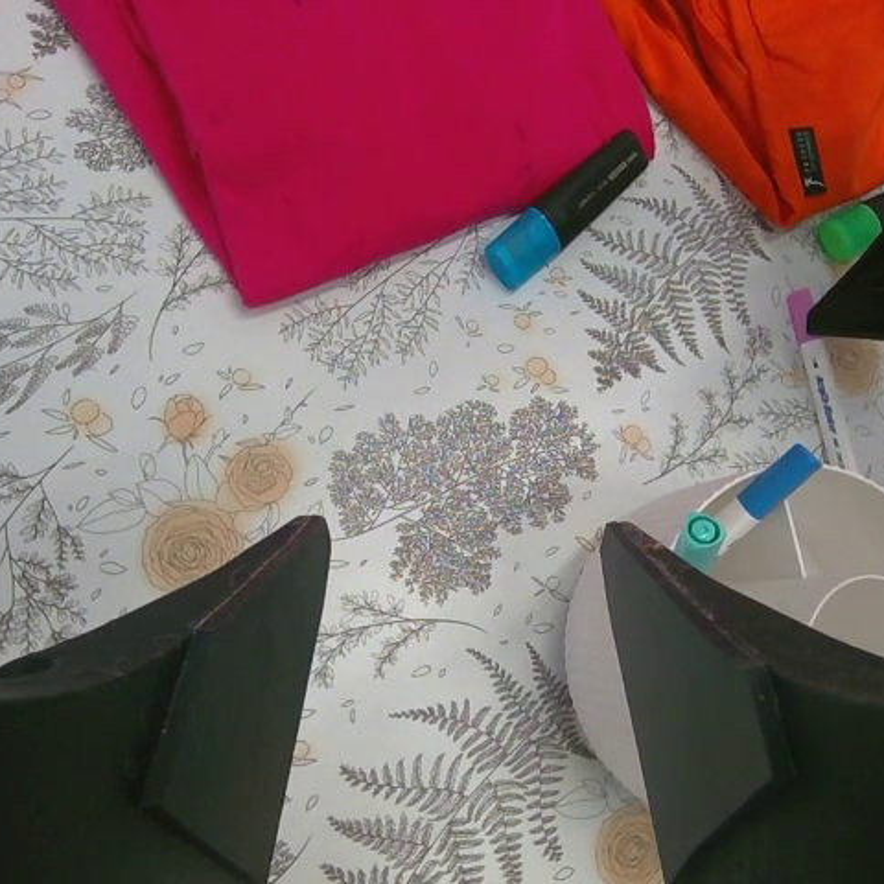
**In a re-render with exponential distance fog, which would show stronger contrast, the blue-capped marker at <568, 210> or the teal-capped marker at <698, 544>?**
the teal-capped marker

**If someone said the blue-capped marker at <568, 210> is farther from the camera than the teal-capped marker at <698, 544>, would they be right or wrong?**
right

